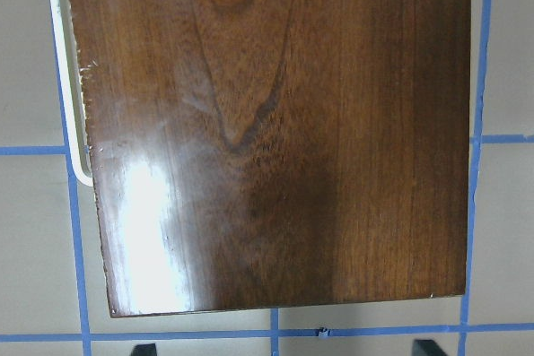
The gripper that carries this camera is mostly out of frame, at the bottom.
1. How far apart sideways are the gripper tips and the white handle @ x=65, y=73, and in what direction?
Left 16.6 cm
2. How far forward is the white handle @ x=65, y=73, measured from the fingertips along where the gripper points?
~20.0 cm
3. Should the gripper go up or down in the onboard camera view so it's aimed squarely at the white handle @ x=65, y=73?
Up
